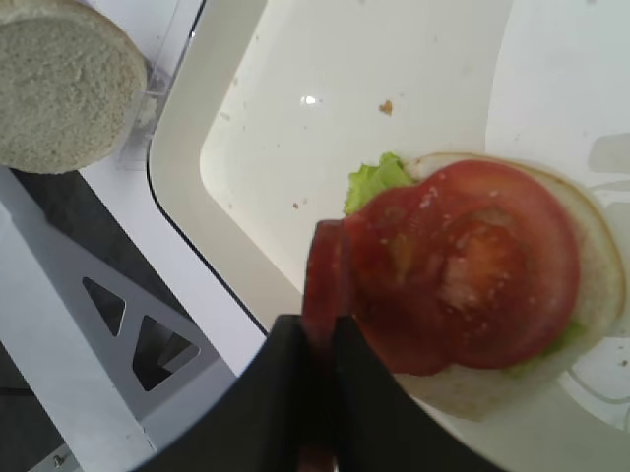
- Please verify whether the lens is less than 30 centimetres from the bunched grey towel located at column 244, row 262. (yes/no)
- The camera can't see the bunched grey towel from here.
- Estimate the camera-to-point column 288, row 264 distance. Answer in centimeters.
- The depth is 21.9 centimetres.
